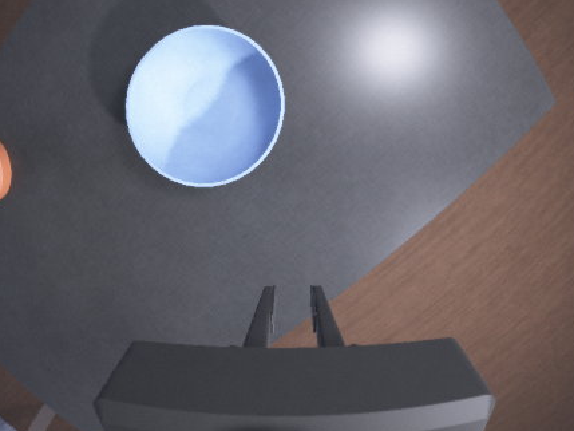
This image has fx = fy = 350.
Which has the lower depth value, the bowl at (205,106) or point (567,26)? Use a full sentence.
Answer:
Between the bowl at (205,106) and point (567,26), the one that comes first in depth is the bowl at (205,106).
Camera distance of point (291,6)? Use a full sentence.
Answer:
From where the picture was taken, point (291,6) is about 303 mm away.
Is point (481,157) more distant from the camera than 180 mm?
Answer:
yep
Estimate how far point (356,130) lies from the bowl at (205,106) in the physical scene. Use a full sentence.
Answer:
The 3D distance between the bowl at (205,106) and point (356,130) comes to 155 mm.
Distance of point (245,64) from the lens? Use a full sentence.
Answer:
The camera sees point (245,64) at a depth of 308 mm.
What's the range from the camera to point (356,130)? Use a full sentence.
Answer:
The distance between the camera and point (356,130) comes out to 345 mm.
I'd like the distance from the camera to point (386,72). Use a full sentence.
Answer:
The range from the camera to point (386,72) is 326 mm.
